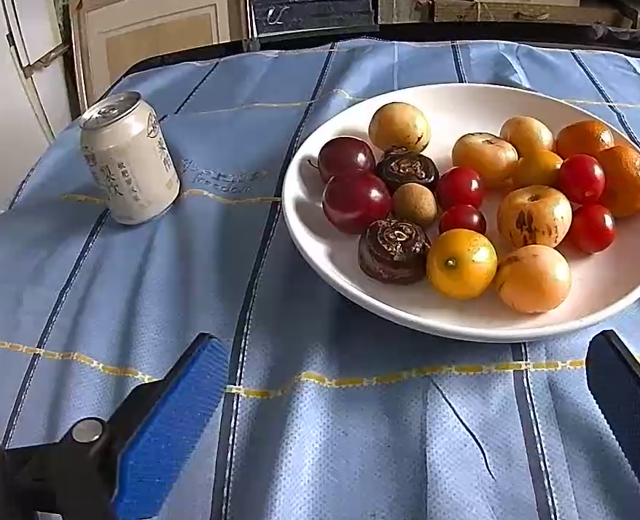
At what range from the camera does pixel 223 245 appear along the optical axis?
30.7 cm

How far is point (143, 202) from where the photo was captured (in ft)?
1.07

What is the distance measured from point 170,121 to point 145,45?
1.02m

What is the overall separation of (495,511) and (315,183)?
0.23 m

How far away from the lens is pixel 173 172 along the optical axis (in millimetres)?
347

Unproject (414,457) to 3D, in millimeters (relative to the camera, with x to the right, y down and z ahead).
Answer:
(39, 92, 189)

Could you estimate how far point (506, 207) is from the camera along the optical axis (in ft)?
0.78

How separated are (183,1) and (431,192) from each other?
48.39 inches

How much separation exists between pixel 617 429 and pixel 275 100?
44.8 cm

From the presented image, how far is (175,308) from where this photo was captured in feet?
0.90

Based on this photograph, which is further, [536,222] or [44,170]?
[44,170]

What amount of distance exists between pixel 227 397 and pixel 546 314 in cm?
17.4

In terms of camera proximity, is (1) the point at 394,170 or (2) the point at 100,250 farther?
(2) the point at 100,250

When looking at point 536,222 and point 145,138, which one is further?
point 145,138

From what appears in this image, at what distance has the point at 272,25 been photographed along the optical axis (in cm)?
128.5

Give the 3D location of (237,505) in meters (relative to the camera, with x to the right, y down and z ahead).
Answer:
(-0.043, 0.115, 0.186)

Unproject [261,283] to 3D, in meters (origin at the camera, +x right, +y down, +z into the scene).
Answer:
(-0.037, 0.015, 0.276)

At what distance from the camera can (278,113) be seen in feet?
1.42

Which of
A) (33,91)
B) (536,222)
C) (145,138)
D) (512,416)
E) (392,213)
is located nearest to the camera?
(512,416)

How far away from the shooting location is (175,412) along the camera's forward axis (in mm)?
94

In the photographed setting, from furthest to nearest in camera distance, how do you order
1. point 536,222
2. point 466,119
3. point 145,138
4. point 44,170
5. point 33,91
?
point 33,91, point 44,170, point 466,119, point 145,138, point 536,222

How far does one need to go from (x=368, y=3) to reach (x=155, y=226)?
3.900 ft

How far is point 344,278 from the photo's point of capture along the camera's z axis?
0.24 metres
